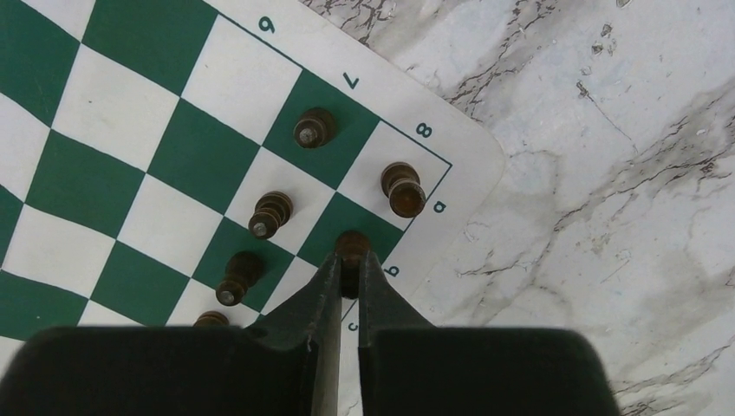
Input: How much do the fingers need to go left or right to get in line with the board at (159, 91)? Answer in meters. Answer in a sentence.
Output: The side-to-side move that centers the gripper on the board at (159, 91) is 0.078 meters to the left.
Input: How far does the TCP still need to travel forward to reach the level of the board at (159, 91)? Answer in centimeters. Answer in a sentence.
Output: Projected onto the approach axis, the distance from the fingertips to the board at (159, 91) comes to 5.3 centimeters.
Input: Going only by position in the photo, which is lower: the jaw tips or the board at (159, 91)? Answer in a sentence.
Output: In the photo, the jaw tips appear lower than the board at (159, 91).
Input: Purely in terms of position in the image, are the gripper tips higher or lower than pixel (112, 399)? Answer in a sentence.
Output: The gripper tips are higher in the image.
